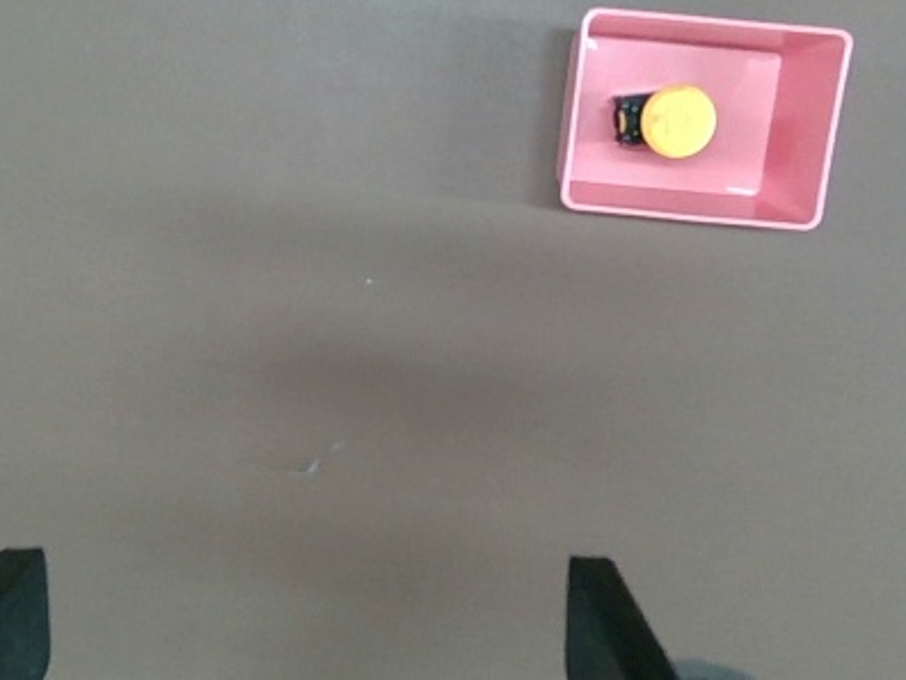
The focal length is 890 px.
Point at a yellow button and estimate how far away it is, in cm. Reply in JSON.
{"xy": [676, 113], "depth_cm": 46.6}
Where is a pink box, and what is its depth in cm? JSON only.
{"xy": [772, 78], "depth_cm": 54.0}
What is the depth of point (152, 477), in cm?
60.4
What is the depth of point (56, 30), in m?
0.551
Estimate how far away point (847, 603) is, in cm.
60.2
